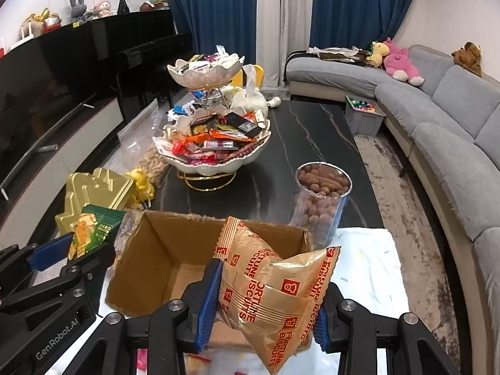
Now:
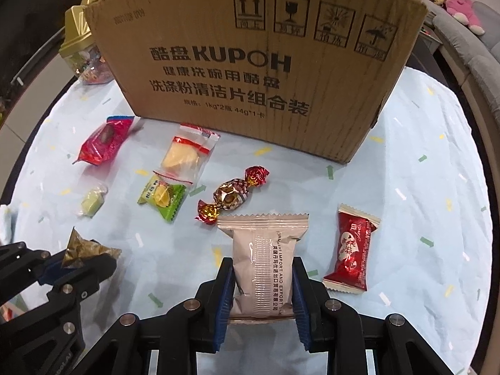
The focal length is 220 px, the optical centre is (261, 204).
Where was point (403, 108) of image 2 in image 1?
hidden
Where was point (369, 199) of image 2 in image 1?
[305, 371]
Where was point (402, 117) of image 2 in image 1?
hidden
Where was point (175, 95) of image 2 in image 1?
hidden
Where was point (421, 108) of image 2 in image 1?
[349, 280]
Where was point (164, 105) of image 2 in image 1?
hidden
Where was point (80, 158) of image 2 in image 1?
hidden
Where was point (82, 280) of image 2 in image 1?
on the gripper
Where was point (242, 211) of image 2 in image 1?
out of view
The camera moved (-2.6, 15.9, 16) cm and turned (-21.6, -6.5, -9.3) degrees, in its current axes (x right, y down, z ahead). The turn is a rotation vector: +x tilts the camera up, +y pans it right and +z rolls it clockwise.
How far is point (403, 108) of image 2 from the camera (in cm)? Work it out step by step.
Match in image 1: hidden, so can't triangulate
Depth by eye ≈ 21.6 cm
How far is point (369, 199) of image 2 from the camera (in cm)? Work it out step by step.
Match in image 1: (305, 371)
Lens distortion: too large to triangulate
Depth by eye ≈ 17.4 cm
